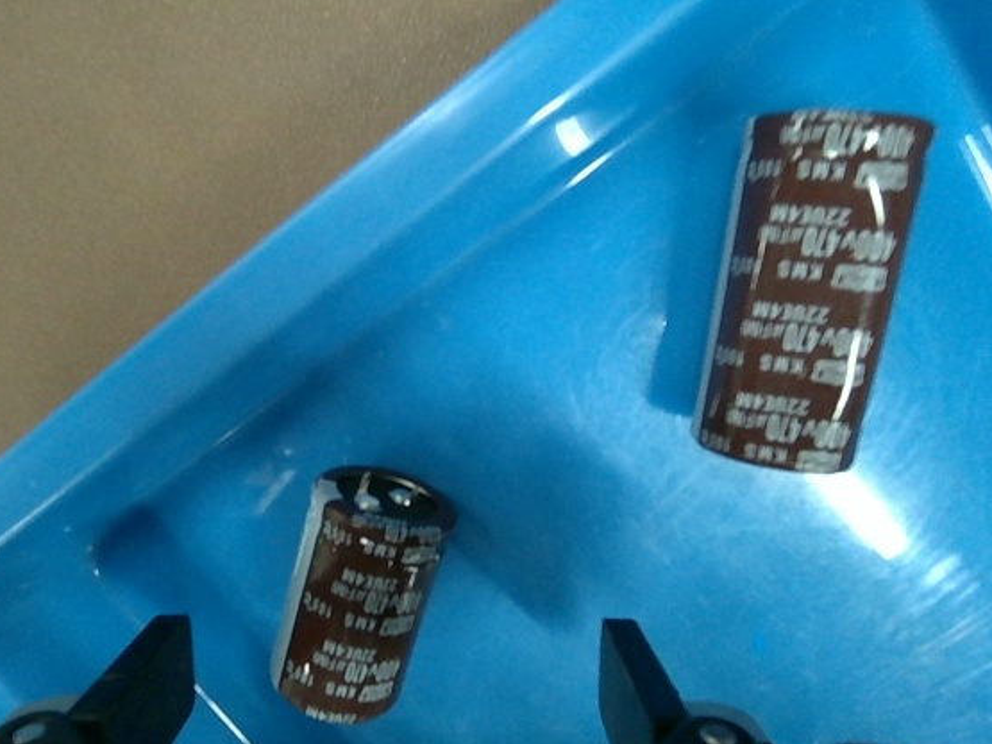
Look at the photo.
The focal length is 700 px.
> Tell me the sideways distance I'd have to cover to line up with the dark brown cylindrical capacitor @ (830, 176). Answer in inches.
Right: 2.9 inches.
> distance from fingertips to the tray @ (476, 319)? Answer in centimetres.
8.2 centimetres.
